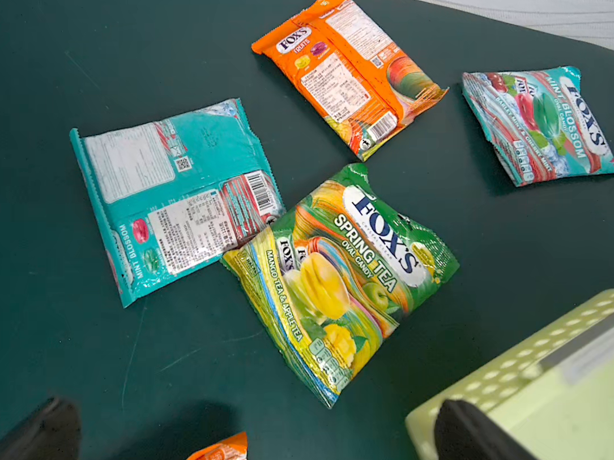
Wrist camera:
### To measure how far the teal packet located at (179,180) is from the gripper, holding the tape's zero end at the gripper, which way would the tape run as seen from the camera, left or right?
Left

### Starting a slow downward pan at the top of the picture, which would a viewer see before the other: the orange packet located at (341,60) or the teal packet located at (179,180)?
The orange packet

### Would shifting the Spring Tea packet located at (345,265) to the left, in the camera's view, reduce its clearance from the teal packet located at (179,180)?
Yes

### If the orange packet located at (341,60) were removed, would the number of items to the right of the gripper, from the camera's view, go down?
Yes

